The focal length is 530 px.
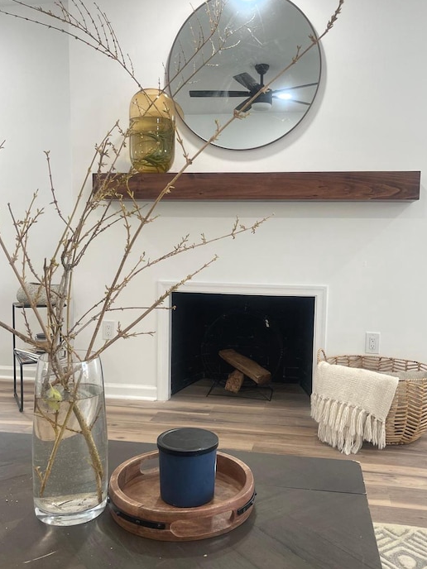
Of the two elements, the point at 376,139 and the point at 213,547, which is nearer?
the point at 213,547

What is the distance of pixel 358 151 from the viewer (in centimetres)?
270

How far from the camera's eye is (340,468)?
1.13 meters

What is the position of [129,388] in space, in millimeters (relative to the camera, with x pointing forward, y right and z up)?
(3048, -480, -594)

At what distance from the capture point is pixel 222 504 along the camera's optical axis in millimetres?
868

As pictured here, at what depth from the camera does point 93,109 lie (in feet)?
9.69

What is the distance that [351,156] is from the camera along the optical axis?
106 inches

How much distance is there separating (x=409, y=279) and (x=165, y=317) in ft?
4.35

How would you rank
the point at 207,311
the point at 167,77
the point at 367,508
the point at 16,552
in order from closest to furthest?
the point at 16,552, the point at 367,508, the point at 167,77, the point at 207,311

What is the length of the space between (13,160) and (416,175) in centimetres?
245

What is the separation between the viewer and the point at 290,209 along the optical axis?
2.79m

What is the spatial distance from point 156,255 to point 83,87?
3.34 feet

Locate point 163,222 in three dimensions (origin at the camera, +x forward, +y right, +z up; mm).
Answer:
(2927, -275, 340)

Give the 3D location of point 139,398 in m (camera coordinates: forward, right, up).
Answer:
(3.03, -0.42, -0.65)

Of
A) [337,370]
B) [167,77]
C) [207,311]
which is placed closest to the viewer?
[337,370]

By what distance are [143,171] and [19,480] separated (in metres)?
2.02

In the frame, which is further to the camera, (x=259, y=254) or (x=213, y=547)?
(x=259, y=254)

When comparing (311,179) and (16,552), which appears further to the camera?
(311,179)

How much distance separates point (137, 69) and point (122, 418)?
1.85 m

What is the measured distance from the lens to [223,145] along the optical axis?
2.80m

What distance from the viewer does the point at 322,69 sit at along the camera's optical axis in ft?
8.83

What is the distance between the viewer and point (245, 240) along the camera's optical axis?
9.36ft

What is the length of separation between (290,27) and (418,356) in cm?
181
